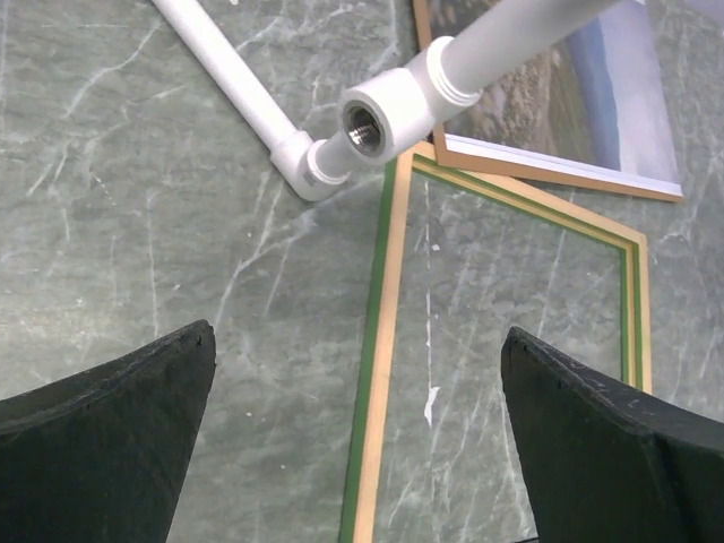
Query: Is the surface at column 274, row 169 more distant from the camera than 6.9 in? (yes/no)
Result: Yes.
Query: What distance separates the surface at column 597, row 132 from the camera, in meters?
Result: 0.56
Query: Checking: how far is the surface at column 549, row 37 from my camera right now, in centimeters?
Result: 18
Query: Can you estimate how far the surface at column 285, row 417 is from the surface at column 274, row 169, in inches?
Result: 7
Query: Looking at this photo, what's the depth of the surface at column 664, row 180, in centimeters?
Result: 61
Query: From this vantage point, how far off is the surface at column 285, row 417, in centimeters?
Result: 35
